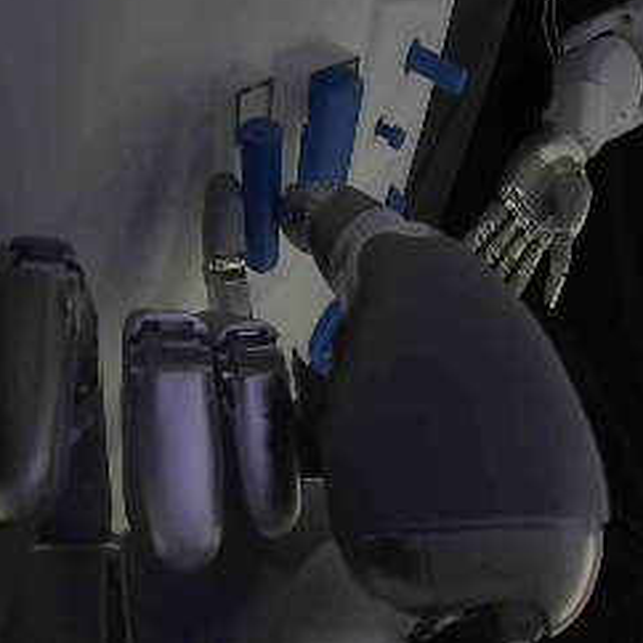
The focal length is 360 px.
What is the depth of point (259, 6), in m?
0.123
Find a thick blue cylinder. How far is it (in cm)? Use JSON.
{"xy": [336, 96], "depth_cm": 14.4}
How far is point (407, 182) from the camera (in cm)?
42.5
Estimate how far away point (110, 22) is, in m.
0.083
